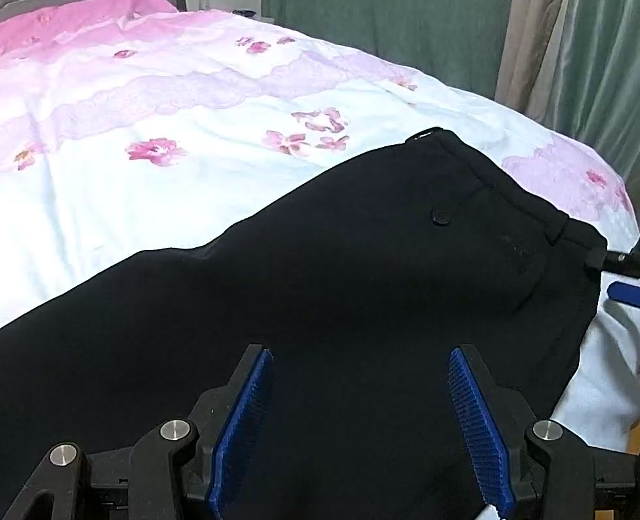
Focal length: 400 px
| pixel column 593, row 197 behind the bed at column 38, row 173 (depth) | 56mm |
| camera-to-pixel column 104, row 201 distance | 314mm |
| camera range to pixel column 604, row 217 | 364mm |
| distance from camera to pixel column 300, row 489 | 144mm |
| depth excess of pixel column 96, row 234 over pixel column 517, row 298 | 62mm |
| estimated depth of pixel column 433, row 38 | 1368mm |
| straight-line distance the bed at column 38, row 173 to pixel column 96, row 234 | 130mm |
